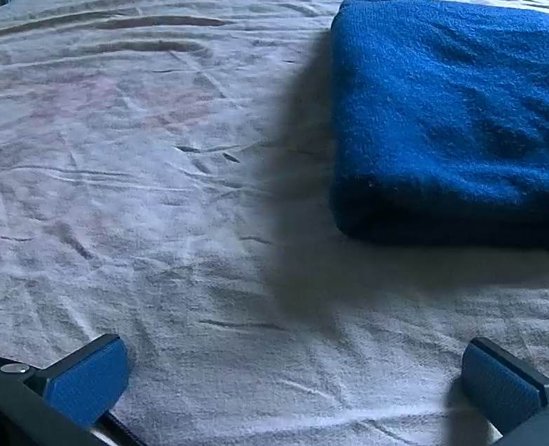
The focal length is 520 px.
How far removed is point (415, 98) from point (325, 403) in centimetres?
12.7

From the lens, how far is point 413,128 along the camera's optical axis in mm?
187

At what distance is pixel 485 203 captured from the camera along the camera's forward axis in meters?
0.165

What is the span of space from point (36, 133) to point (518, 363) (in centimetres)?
24.3

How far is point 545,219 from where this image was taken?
16.6cm

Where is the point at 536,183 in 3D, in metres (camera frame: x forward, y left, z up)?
(0.168, -0.093, 0.014)

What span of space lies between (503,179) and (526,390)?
97 mm

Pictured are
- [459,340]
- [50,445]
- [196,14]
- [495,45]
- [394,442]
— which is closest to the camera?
[50,445]

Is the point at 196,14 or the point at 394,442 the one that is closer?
the point at 394,442

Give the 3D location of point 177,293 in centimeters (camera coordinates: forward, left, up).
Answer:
(16.4, 3.1, -2.2)

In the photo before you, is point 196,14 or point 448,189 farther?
point 196,14

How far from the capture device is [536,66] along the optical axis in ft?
0.727

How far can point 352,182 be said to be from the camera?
0.529 ft

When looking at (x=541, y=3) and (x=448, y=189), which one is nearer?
(x=448, y=189)

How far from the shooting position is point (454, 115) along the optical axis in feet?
0.660

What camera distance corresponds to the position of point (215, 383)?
0.138 m

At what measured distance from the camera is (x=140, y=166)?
0.736 feet

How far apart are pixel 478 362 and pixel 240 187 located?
11.9 cm

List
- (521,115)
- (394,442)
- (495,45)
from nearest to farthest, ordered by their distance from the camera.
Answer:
(394,442)
(521,115)
(495,45)

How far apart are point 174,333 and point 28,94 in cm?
21.7

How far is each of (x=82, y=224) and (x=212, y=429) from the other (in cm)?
10.2

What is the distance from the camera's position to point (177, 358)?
145 millimetres

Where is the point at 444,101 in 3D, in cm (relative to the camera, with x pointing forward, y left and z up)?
(20.6, -7.1, 5.1)
